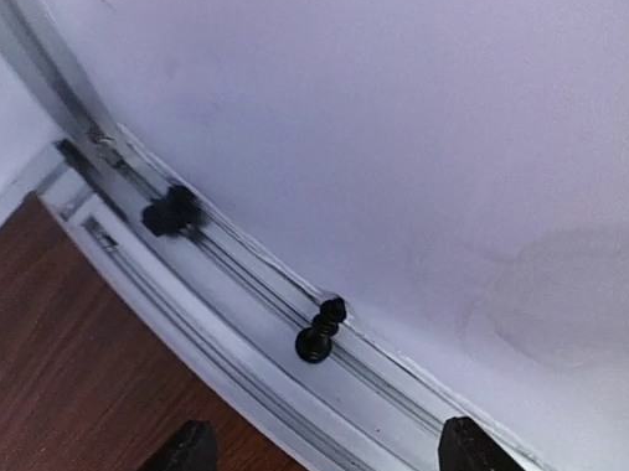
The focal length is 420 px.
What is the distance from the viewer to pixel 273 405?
0.182 metres

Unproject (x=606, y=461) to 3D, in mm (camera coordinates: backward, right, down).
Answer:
(-122, 114, 91)

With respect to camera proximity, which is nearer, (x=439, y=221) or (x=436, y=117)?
(x=436, y=117)

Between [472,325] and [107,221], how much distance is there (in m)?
0.194

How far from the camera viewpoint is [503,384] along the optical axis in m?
0.134

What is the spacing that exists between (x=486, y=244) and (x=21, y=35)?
216 millimetres

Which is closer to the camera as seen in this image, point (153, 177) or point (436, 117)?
point (436, 117)

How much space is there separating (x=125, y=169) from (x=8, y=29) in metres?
0.129

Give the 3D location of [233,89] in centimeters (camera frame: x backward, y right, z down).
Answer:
(-9.8, -2.0, -3.6)

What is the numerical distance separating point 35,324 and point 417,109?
20.8 centimetres

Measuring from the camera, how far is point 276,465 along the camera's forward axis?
0.157 m

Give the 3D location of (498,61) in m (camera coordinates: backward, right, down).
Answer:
(-0.043, 0.022, -0.020)

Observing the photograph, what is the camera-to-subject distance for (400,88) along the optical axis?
60 mm

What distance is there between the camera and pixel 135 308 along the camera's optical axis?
0.595ft

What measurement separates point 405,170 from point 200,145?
0.101m

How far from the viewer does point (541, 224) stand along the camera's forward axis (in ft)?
0.199

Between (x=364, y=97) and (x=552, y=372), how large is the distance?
88mm

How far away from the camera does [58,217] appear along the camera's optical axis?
0.671 ft

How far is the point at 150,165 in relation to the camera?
0.261m

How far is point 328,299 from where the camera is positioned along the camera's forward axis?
21.3 cm

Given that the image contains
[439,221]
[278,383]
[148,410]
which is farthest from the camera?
[278,383]

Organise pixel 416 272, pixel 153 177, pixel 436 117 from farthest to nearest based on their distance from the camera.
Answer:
pixel 153 177, pixel 416 272, pixel 436 117

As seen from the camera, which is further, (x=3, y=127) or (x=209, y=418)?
(x=3, y=127)
